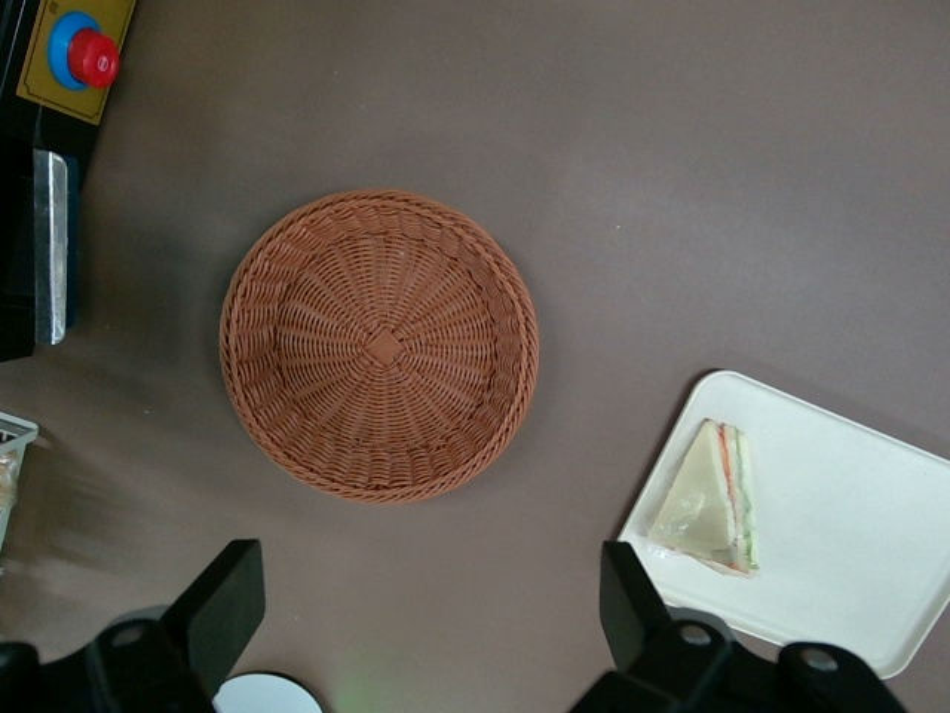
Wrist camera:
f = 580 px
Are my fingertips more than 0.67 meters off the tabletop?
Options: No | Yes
No
